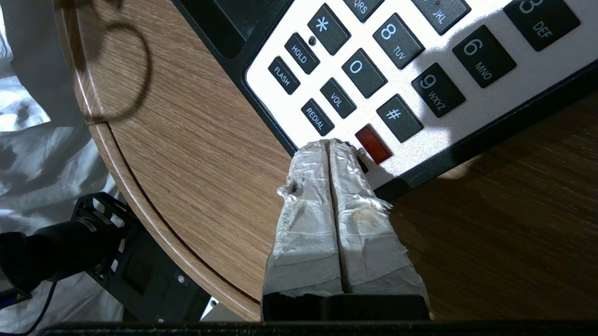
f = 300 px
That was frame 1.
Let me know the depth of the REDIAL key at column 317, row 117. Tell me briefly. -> About 12.1 cm.
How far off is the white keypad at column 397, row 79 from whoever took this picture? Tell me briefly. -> 9.9 cm or so.
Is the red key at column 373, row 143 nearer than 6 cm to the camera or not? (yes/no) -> no
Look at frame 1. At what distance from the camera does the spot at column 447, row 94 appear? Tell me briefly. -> That's 9.4 cm.
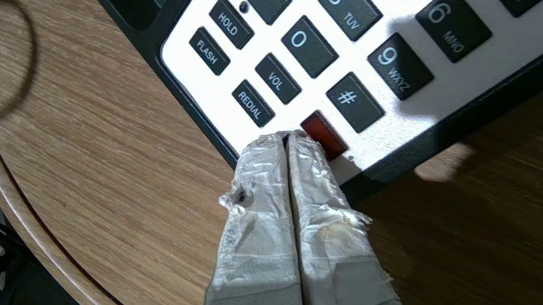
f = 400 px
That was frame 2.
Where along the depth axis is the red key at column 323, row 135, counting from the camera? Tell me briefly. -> The camera is 12.2 cm from the red key at column 323, row 135.
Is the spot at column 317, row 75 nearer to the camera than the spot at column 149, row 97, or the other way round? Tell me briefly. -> The spot at column 317, row 75 is in front.
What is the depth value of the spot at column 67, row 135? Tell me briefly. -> The depth is 21.5 cm.
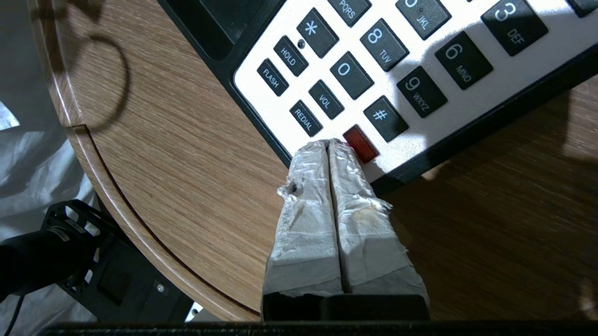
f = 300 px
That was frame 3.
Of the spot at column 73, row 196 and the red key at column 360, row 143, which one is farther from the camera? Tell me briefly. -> The more distant is the spot at column 73, row 196.
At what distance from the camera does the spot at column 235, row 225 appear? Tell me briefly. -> 20.3 cm.
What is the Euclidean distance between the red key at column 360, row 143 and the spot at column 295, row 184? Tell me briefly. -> I'd say 4.0 cm.
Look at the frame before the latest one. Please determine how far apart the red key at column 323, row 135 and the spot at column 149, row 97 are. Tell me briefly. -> Roughly 10.0 cm.
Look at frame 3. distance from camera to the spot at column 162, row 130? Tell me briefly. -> Depth: 20.9 cm.
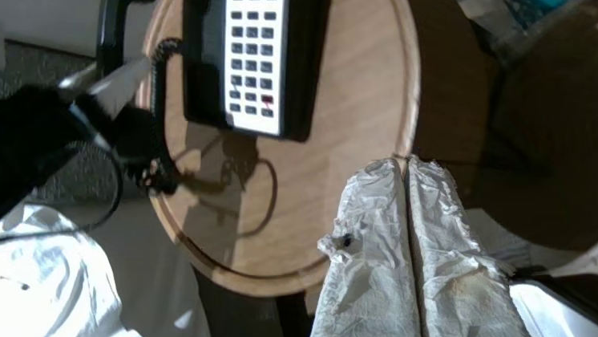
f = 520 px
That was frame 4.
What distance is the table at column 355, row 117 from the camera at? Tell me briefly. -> It's 47.7 cm away.
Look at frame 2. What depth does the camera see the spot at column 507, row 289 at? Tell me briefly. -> Looks like 14.4 cm.
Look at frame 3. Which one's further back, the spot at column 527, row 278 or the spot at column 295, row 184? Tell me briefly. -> The spot at column 527, row 278.
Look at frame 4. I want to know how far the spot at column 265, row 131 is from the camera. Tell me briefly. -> That's 51.3 cm.
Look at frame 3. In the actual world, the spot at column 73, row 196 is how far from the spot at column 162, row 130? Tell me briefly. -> roughly 57.7 cm
